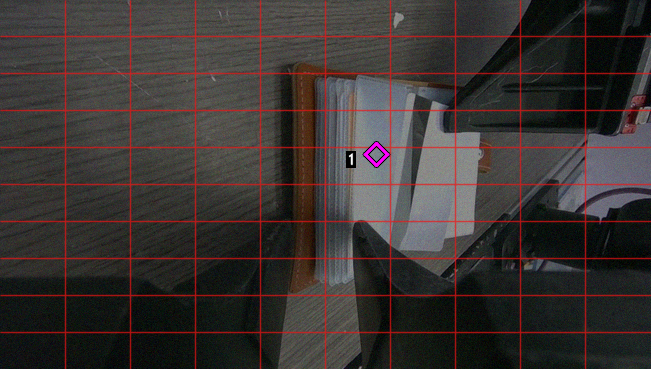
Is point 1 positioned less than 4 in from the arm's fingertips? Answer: Yes
